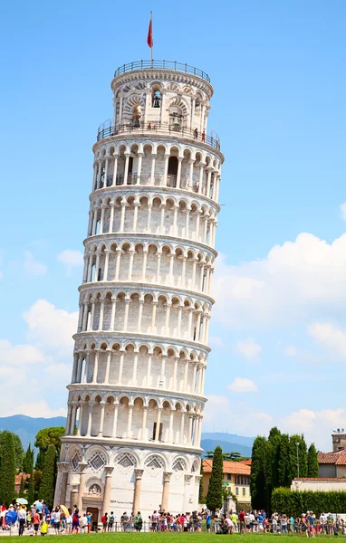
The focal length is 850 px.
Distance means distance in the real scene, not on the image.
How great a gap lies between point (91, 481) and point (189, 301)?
16.4 meters

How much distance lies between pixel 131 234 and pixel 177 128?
10.8m

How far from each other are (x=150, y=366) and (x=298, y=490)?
53.4ft

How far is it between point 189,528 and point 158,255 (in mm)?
22062

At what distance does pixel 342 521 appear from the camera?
203 feet

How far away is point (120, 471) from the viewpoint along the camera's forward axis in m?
66.4

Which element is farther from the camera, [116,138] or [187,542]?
[116,138]

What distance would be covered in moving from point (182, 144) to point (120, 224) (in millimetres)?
8735

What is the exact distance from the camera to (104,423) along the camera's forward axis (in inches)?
2672

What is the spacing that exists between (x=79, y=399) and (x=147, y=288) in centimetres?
1073

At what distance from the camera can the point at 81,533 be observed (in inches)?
2115

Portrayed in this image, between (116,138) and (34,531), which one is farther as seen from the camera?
(116,138)

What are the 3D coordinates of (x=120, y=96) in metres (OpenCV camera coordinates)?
(-4.78, -15.81, 76.81)

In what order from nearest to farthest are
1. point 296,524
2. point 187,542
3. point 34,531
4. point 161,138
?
point 187,542 → point 34,531 → point 296,524 → point 161,138

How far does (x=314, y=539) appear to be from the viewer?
49062 mm

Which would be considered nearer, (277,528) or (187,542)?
(187,542)

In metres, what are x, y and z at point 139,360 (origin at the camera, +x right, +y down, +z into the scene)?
(-2.67, 7.20, 68.69)

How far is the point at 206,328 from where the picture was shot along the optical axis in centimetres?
7300

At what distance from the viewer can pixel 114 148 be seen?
73.4 m

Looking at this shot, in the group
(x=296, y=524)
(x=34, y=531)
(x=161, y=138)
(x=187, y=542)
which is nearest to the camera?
(x=187, y=542)

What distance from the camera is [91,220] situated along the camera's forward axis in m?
74.9

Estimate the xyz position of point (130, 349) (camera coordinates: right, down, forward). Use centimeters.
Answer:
(-339, 630, 6844)

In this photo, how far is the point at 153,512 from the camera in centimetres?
6450
